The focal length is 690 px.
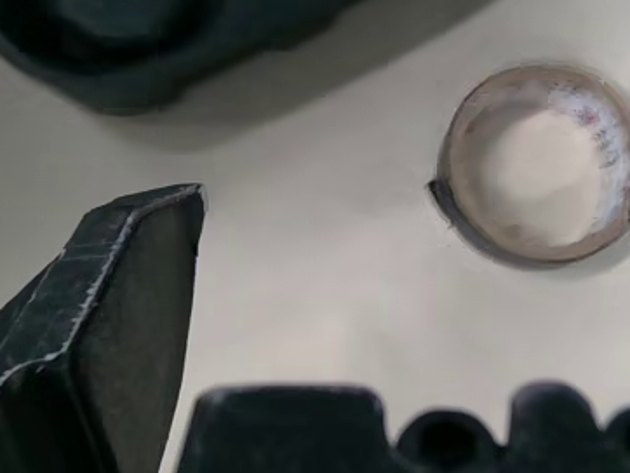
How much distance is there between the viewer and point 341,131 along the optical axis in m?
0.18

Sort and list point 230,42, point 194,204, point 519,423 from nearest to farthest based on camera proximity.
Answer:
point 519,423, point 194,204, point 230,42

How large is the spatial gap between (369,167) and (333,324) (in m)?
0.04

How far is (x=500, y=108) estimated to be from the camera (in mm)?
173

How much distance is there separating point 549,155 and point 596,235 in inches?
0.91

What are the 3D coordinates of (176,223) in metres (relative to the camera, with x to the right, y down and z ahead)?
(-0.018, -0.002, 0.094)

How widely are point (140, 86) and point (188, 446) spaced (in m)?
0.12

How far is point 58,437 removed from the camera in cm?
6.4

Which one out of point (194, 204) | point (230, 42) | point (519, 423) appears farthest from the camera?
point (230, 42)

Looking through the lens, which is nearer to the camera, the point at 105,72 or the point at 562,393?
the point at 562,393

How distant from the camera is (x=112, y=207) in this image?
8.3 cm

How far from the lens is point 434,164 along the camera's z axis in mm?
175

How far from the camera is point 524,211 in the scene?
168mm

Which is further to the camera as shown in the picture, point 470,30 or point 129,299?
point 470,30

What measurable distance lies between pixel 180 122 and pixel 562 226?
101 mm

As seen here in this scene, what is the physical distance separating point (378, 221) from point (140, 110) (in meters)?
0.07

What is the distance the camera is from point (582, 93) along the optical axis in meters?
0.17

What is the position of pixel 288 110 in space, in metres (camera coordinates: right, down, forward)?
(-0.007, -0.033, 0.180)

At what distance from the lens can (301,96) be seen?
18.1cm

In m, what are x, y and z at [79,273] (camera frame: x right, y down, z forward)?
(-0.023, 0.004, 0.071)

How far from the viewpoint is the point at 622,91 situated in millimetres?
174

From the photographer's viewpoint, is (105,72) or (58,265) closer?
(58,265)

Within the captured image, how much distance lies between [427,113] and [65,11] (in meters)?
0.10
